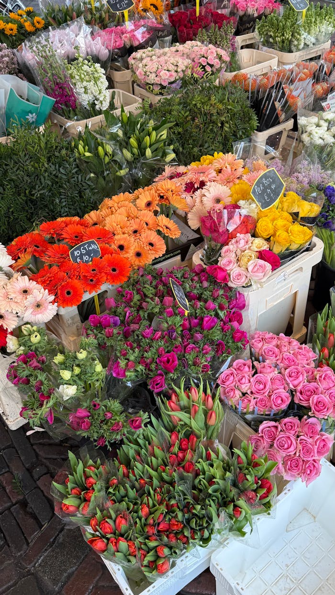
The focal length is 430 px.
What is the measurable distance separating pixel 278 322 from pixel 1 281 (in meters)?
1.29

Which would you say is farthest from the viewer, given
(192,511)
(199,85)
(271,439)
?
(199,85)

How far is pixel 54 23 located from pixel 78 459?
136 inches

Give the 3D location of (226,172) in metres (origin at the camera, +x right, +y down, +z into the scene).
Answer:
(0.27, -0.59, 2.02)

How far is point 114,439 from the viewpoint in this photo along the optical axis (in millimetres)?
1432

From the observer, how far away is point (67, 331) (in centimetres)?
183

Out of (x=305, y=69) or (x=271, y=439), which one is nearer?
(x=271, y=439)

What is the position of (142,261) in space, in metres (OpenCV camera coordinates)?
(-0.10, -0.15, 1.75)

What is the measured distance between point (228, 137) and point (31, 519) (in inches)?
81.7

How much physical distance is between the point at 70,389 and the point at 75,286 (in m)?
0.42

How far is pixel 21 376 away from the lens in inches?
54.8

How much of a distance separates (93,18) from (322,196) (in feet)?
9.03

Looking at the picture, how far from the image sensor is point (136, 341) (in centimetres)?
152

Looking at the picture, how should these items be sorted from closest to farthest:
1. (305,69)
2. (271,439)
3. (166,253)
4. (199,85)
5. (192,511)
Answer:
(192,511) < (271,439) < (166,253) < (199,85) < (305,69)

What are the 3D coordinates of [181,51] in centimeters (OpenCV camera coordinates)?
(10, -173, 303)

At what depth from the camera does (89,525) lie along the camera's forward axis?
1283mm

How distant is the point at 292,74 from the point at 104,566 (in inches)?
116

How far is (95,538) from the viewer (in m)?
1.21

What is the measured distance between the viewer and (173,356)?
1446 mm

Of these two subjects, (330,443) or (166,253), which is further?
(166,253)

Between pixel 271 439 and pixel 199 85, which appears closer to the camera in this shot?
pixel 271 439

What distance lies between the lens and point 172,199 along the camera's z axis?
1.91 metres

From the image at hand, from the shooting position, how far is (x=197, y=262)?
73.4 inches
